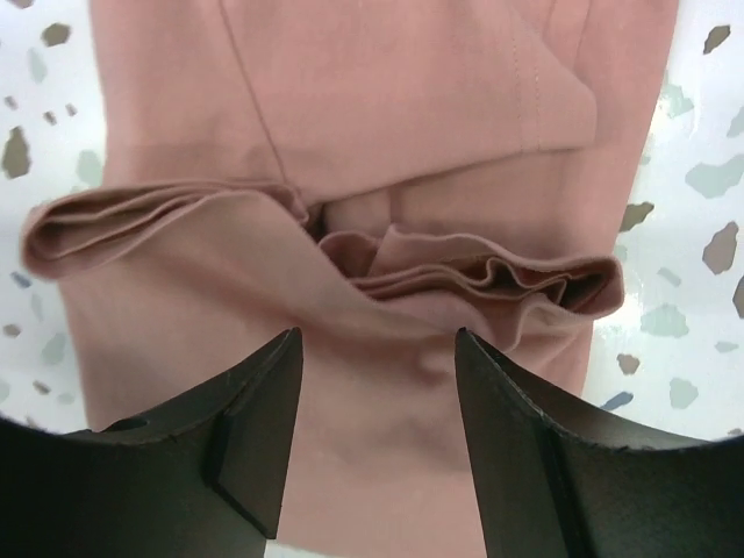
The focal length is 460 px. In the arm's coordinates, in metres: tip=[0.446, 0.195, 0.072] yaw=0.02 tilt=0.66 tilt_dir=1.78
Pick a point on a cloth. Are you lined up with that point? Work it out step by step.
Cloth: pixel (376, 174)
Where the gripper would land if lowered vertically: (385, 322)
Offset right in the image ≈ -0.006 m
Offset up in the image ≈ 0.052 m
Image right, in the arm's axes = (cos(yaw), sin(yaw)) = (cos(0.02), sin(0.02)) = (1.000, 0.020)
Image up, in the arm's axes = (-sin(yaw), cos(yaw)) = (-0.020, 1.000)
Move = offset right × image right + offset up × image up = -0.006 × (1.000, 0.020) + 0.052 × (-0.020, 1.000) = (-0.007, 0.052) m
New position = tip + move = (0.446, 0.195) + (-0.007, 0.052) = (0.439, 0.247) m
Length of the move = √((-0.007)² + 0.052²) = 0.052 m
Lined up (within 0.02 m)? 0.052 ≥ 0.02, so no
